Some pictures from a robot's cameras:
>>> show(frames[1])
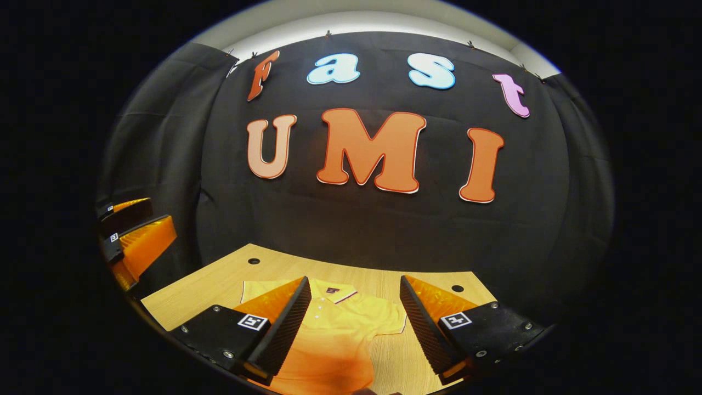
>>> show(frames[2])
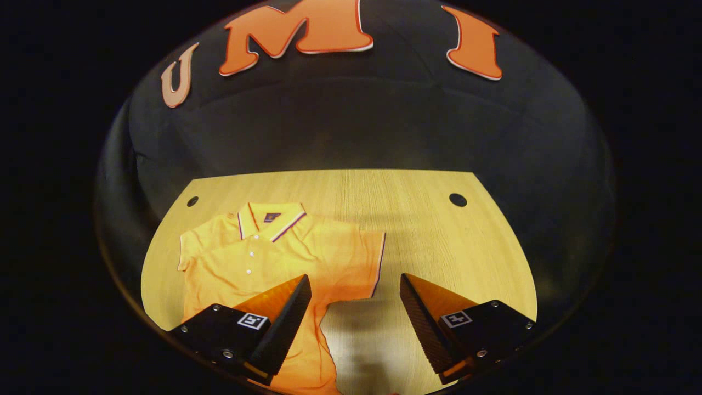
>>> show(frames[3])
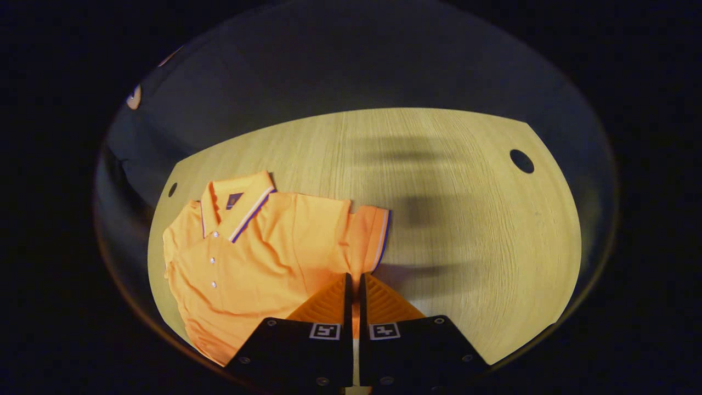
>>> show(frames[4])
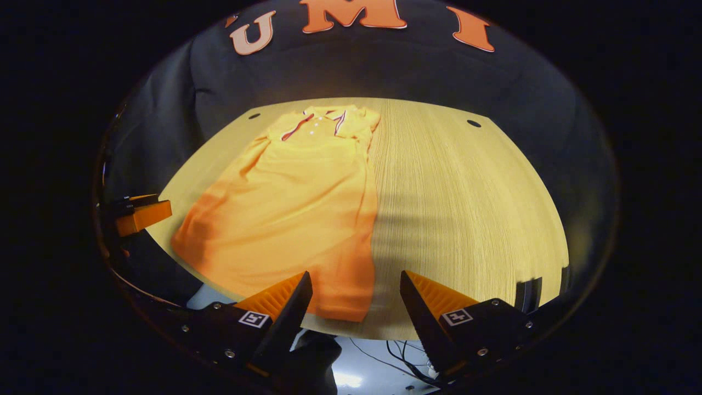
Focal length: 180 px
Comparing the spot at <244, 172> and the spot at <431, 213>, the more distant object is the spot at <244, 172>.
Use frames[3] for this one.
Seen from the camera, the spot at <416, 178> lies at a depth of 0.191 m.
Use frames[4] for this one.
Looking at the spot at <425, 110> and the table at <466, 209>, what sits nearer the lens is the table at <466, 209>.
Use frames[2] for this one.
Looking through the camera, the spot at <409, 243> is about 0.313 m away.
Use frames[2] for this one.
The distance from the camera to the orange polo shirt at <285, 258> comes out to 0.283 m.
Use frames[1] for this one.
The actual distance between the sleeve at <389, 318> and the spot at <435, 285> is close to 0.255 m.
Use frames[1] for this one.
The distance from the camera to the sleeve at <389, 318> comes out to 0.377 m.
